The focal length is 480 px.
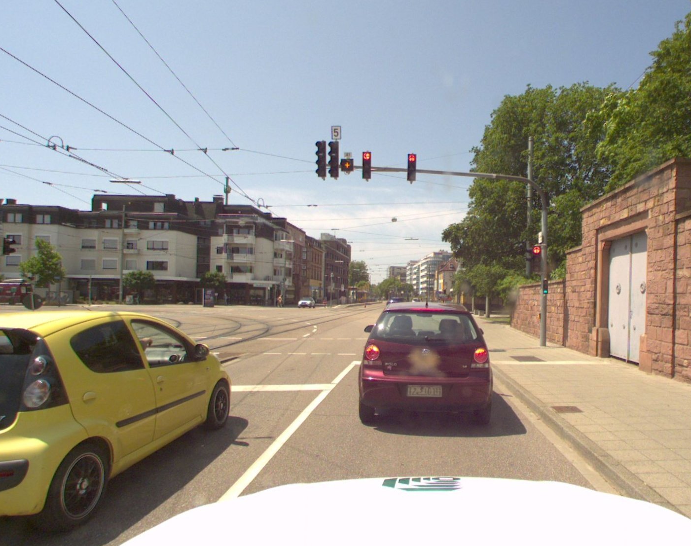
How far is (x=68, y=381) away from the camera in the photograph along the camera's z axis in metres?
3.53

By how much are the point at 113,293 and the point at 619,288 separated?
235ft

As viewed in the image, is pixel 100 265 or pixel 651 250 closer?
pixel 651 250

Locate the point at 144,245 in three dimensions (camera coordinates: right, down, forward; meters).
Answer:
(-26.77, -3.54, 70.54)

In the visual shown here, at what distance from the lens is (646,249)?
8.84 metres

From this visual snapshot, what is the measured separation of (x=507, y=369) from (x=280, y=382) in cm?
437

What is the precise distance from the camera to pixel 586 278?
12.0 metres

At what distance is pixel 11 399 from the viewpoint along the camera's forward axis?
333 centimetres

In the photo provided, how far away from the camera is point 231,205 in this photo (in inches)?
3092

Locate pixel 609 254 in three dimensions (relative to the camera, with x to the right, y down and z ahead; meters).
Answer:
(6.66, -0.48, 11.23)

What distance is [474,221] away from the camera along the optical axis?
2523cm

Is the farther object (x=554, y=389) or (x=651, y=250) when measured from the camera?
(x=651, y=250)

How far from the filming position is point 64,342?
12.1 ft

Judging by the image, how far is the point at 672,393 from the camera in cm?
624

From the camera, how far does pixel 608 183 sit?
14942mm

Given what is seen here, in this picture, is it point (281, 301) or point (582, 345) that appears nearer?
point (582, 345)

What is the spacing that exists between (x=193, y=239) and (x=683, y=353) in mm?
73401

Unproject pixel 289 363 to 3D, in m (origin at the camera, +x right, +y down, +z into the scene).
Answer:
(-1.19, 2.03, 10.97)

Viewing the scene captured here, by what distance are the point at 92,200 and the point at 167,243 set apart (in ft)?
46.4

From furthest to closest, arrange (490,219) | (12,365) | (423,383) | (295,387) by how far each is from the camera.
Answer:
(490,219) > (295,387) > (423,383) > (12,365)

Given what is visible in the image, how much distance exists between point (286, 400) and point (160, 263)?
72.9 metres

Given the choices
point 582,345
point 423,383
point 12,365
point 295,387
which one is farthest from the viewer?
point 582,345

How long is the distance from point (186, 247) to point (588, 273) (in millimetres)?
67517
